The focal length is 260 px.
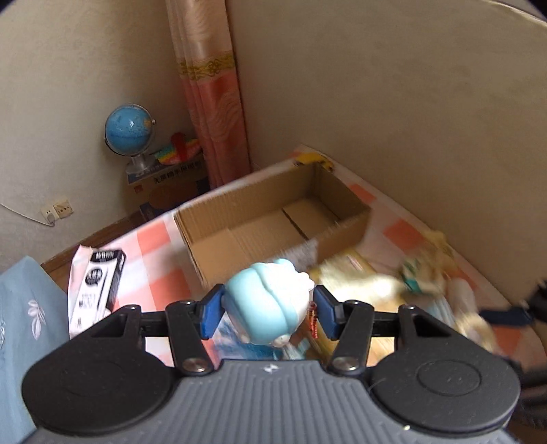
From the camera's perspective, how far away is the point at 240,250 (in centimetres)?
35.5

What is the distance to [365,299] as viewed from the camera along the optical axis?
0.722ft

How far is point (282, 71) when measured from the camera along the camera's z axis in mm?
518

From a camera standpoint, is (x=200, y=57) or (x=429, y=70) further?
(x=200, y=57)

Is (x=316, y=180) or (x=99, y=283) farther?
(x=316, y=180)

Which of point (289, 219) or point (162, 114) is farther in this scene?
point (162, 114)

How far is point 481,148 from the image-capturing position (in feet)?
0.744

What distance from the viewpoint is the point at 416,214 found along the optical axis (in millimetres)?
377

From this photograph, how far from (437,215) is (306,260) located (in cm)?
23.3

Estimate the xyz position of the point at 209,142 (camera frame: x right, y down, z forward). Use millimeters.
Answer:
(-208, -295, 808)

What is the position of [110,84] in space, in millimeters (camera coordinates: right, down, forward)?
(-669, -608, 773)

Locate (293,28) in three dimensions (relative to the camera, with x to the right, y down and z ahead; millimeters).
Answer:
(47, -420, 406)

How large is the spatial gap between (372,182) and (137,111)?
2.817ft

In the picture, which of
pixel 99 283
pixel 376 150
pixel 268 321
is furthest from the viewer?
pixel 376 150

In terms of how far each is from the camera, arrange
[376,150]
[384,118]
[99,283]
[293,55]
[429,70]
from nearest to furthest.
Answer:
[429,70] < [99,283] < [384,118] < [376,150] < [293,55]

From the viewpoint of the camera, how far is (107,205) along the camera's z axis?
1.082m

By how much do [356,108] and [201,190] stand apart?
2.673ft

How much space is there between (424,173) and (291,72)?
0.366 metres

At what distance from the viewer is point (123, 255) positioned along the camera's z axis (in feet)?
1.196

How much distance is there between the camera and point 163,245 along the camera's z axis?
383mm

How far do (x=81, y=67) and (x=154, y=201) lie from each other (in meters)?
0.696

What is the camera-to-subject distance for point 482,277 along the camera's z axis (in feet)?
0.914

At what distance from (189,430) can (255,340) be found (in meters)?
0.082
